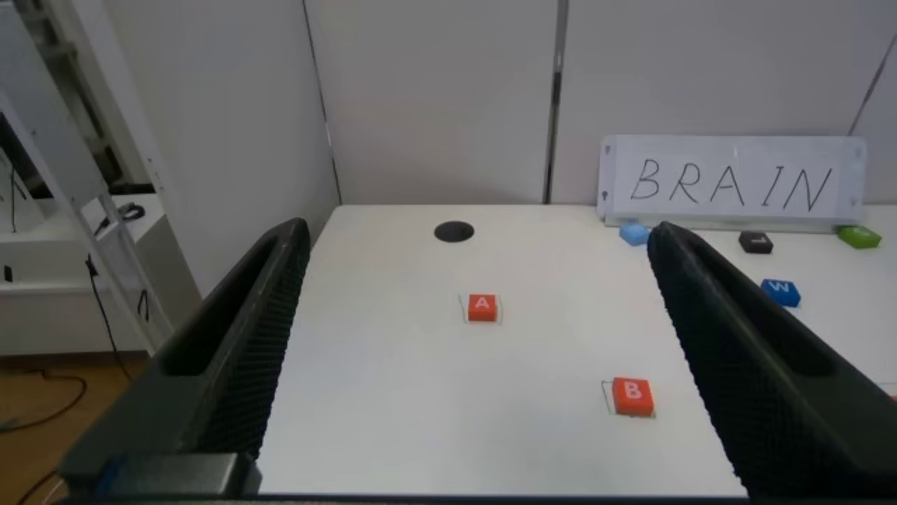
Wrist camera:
For moving the green square to the block near (634, 401), state the direction in the image: up or down. Format: JSON
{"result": "down"}
Hey, quick question: would the block near (634, 401) be too wide for the gripper if the fingers open to 8 cm? Format: JSON
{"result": false}
Is the green square to the right of the block near (634, 401) or to the left of it, in the image? Format: JSON
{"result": "right"}
Which way, closer to the camera or farther from it, must the green square be carried to arrive at the block near (634, 401)? Format: JSON
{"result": "closer"}
